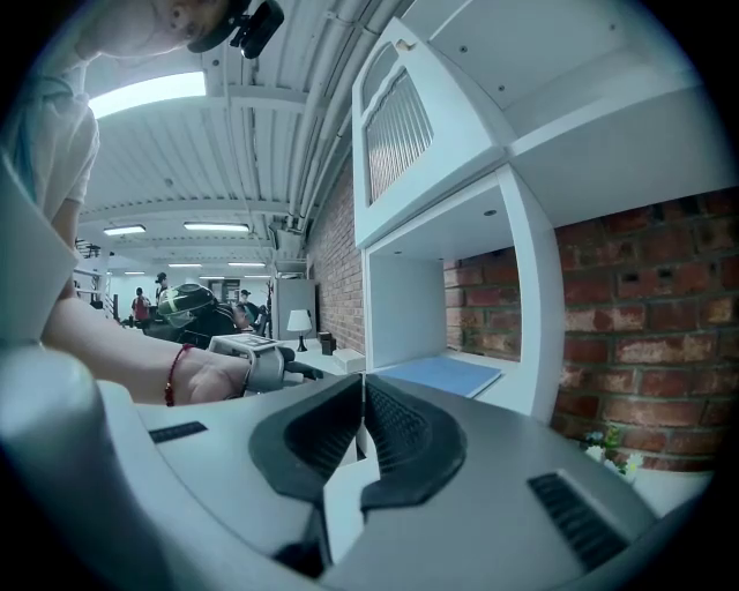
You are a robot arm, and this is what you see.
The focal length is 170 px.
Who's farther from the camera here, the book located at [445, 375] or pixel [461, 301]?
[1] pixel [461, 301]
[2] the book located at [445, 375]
1
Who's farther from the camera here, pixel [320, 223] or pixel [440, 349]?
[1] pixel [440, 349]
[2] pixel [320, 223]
2
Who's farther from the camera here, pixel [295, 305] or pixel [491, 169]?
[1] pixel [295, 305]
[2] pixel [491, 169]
1
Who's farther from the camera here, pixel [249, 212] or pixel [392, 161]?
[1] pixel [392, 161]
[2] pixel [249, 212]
2
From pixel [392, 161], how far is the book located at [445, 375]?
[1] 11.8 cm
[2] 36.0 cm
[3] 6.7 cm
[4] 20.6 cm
2
